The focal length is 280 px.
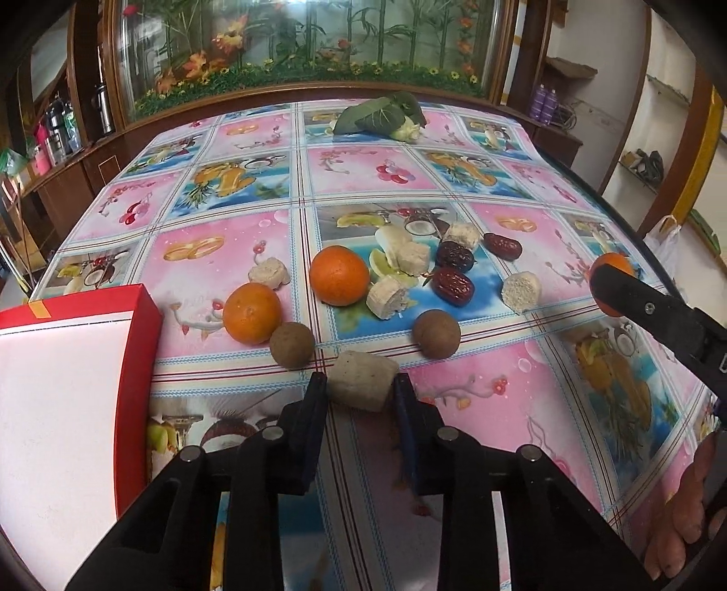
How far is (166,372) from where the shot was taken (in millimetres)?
126

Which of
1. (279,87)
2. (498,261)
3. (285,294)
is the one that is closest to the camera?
(285,294)

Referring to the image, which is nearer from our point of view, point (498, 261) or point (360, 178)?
point (498, 261)

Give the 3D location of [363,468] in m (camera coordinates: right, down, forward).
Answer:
(0.001, 0.070, 0.108)

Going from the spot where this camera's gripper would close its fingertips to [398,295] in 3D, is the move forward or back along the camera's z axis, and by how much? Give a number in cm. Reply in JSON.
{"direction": "forward", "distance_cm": 1.9}

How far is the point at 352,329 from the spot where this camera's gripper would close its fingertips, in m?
0.032

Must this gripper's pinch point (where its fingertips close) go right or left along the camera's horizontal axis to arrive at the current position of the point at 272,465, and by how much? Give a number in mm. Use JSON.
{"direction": "left", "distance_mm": 24}

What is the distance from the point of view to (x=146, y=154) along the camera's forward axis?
1.054 feet

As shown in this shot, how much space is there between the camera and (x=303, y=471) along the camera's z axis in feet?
0.215

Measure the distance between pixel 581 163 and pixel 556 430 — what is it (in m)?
1.780

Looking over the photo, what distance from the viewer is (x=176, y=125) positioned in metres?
0.817

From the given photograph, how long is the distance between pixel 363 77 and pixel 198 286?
124.4 centimetres

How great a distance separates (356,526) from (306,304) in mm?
121

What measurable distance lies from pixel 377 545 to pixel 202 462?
3.14 inches

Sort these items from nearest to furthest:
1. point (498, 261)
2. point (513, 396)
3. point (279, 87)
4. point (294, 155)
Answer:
point (513, 396), point (498, 261), point (294, 155), point (279, 87)

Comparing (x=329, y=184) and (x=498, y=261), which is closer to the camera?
(x=498, y=261)

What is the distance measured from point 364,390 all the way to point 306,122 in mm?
430

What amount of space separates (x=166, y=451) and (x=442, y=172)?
0.355m

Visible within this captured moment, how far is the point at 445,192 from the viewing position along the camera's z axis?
0.840 feet

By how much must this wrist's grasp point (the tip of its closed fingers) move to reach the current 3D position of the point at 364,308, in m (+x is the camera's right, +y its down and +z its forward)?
(0.003, -0.035, 0.032)

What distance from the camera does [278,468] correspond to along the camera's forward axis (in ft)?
0.217

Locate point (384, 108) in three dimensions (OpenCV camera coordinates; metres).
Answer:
(0.034, -0.283, 0.325)

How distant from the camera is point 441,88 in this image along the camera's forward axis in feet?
3.238

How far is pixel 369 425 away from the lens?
0.121 m

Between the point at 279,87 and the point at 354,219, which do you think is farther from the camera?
the point at 279,87

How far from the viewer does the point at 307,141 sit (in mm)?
333

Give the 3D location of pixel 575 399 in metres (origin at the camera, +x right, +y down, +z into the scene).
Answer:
(0.133, 0.057, 0.129)
